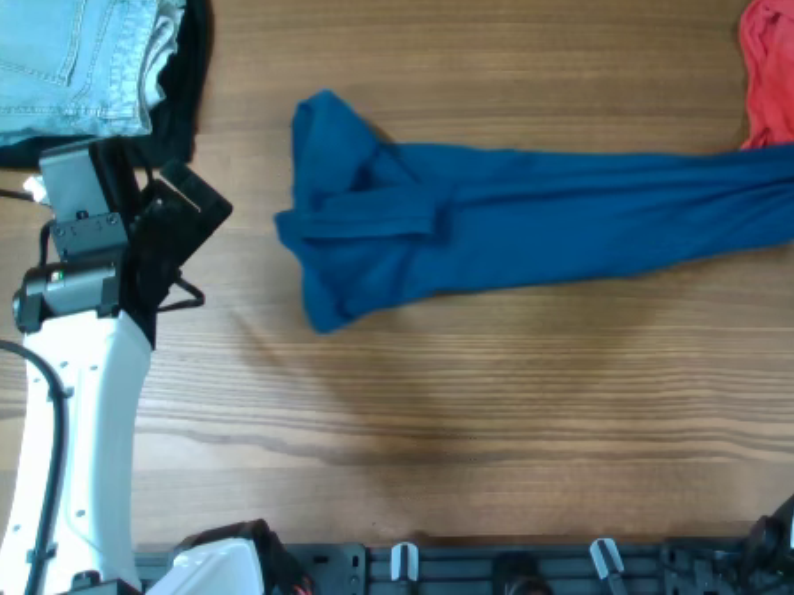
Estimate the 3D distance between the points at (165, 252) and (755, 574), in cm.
58.9
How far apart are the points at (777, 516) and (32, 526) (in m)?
0.600
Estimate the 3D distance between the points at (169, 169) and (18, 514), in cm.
36.2
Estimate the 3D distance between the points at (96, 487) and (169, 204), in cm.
31.7
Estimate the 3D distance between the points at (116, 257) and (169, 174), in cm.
20.0
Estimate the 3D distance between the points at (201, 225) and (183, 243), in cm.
2.2
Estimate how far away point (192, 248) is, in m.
0.709
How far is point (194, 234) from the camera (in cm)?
70.6
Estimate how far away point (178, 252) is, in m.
0.699
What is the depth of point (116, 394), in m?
0.491
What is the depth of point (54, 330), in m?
0.502
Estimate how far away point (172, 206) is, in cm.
69.7
